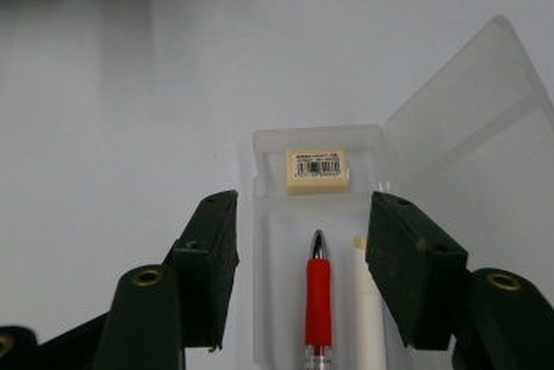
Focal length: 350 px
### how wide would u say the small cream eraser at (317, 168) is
Approximately 3.2 cm.

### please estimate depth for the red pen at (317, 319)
Roughly 15.3 cm.

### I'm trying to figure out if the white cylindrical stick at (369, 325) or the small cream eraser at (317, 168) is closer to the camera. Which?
The white cylindrical stick.

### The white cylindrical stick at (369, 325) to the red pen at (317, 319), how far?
Roughly 2.2 cm in a straight line.

